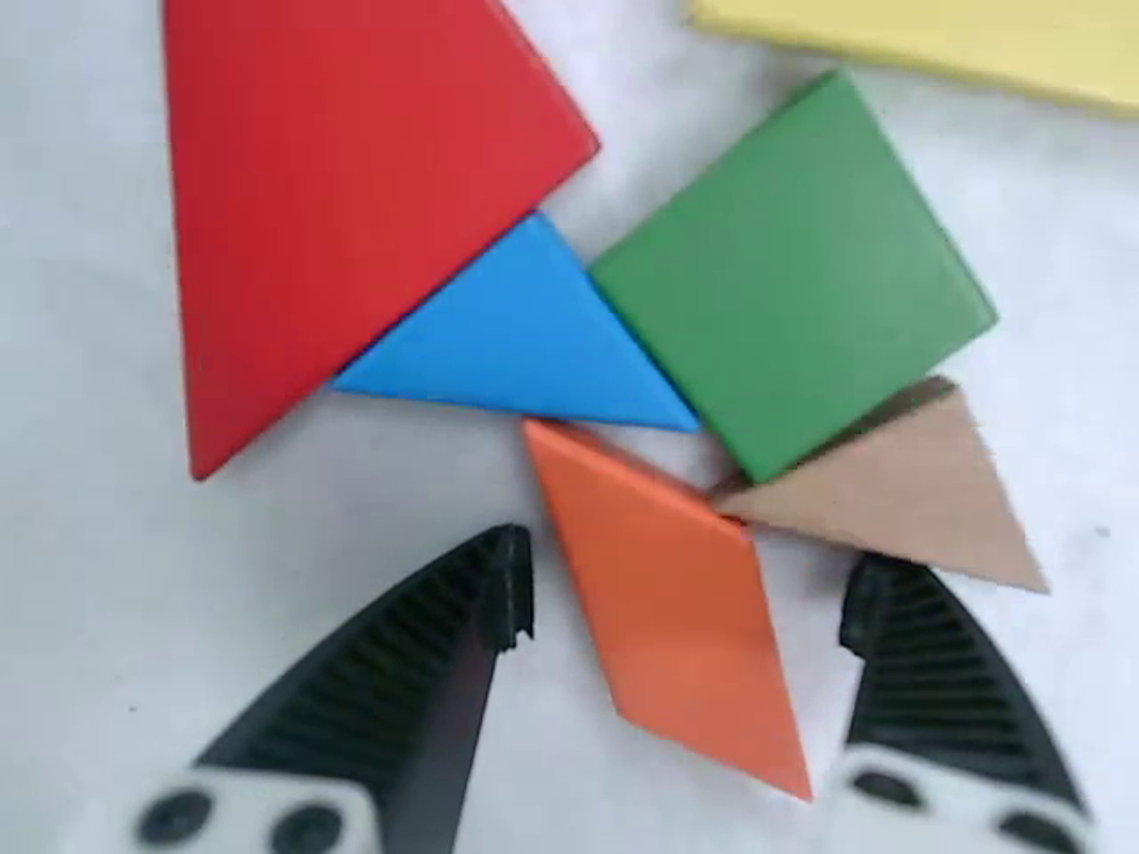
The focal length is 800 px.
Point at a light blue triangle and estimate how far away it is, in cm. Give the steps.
Pixel: (520, 342)
Edge pixels: (514, 411), (538, 213)
Span in the image = √((538 - 514)² + (411 - 213)²) = 199 px
True span ≈ 2.3 cm
Depth = focal length · true span / span in the image = 800 · 2.3 / 199 = 9.2 cm
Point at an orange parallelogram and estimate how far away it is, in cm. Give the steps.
Pixel: (677, 614)
Edge pixels: (591, 635), (760, 577)
Span in the image = √((760 - 591)² + (635 - 577)²) = 179 px
True span ≈ 2.4 cm
Depth = focal length · true span / span in the image = 800 · 2.4 / 179 = 10.7 cm
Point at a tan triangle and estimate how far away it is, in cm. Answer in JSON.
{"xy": [912, 495], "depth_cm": 9.5}
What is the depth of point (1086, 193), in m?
0.09
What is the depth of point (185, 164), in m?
0.09
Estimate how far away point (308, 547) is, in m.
0.11
